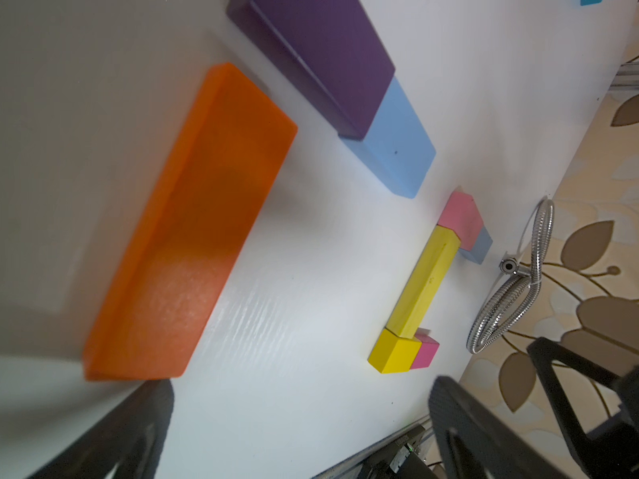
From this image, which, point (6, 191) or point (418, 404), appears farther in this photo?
point (418, 404)

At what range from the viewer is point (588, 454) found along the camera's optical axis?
0.676 ft

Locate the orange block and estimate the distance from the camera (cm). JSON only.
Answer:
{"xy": [188, 224], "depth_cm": 7.4}

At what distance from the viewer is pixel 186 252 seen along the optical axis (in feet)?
0.25

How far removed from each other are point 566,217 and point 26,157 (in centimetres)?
79.6

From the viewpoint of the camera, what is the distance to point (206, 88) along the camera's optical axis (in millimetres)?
73

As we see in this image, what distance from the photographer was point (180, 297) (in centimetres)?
7.9

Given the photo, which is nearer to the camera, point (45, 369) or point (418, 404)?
point (45, 369)

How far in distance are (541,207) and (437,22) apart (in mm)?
461

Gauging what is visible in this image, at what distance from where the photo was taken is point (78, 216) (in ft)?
0.22

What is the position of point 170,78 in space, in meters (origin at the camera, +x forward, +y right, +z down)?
(0.070, -0.041, -0.041)

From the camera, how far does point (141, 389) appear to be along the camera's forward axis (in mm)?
79

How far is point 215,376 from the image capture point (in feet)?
0.38

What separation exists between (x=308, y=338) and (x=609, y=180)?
73.6cm

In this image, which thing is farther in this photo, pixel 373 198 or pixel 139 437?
pixel 373 198

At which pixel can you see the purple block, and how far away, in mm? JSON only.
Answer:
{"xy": [317, 53], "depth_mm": 82}

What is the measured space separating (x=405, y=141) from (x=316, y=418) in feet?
0.60

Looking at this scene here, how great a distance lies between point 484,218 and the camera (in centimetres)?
30.3

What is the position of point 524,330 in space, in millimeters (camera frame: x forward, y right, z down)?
(588, 425, 178)
